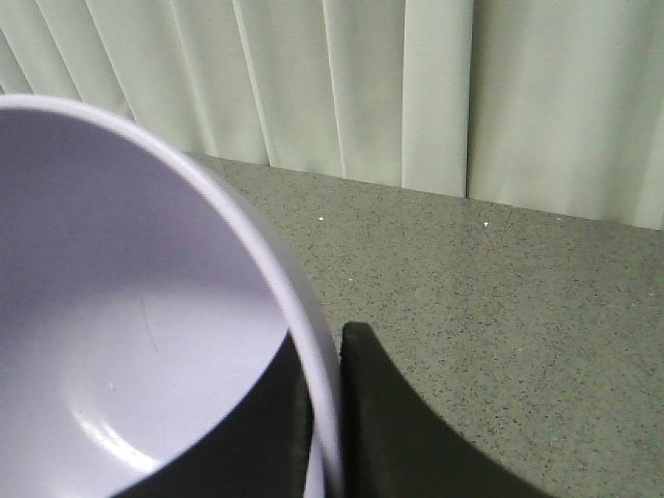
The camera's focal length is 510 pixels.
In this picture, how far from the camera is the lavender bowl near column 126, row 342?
16.0 cm

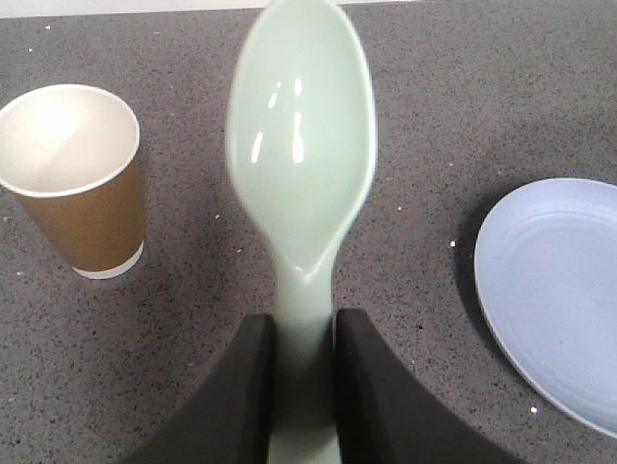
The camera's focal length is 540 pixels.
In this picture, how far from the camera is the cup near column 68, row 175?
37.1 cm

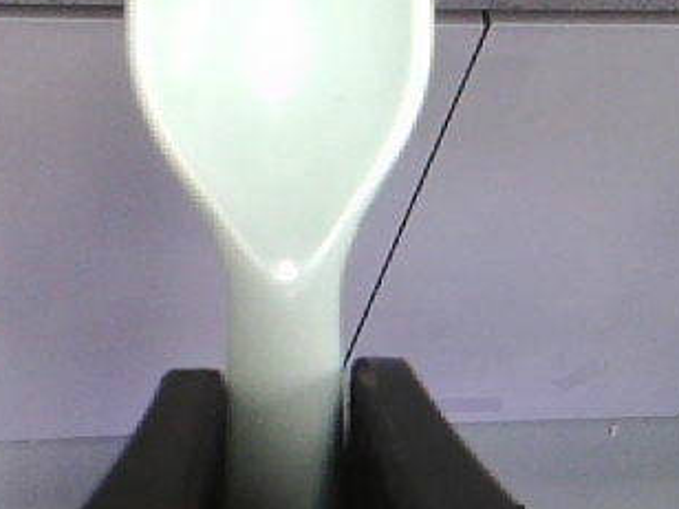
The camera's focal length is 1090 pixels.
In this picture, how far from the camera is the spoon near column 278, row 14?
11.8 cm

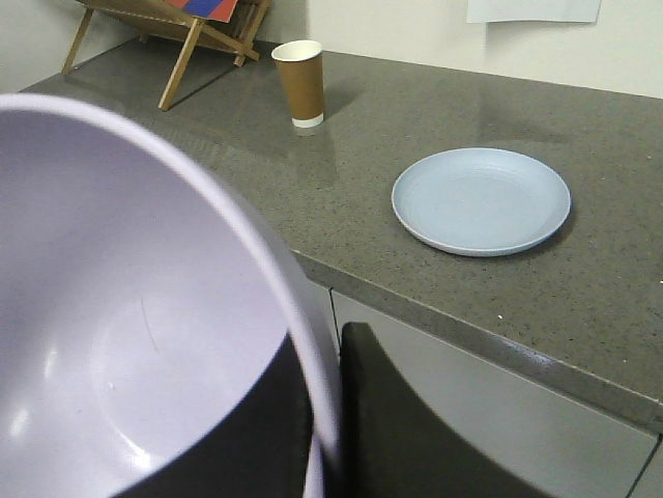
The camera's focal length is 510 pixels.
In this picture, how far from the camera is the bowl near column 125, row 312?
15.8 cm

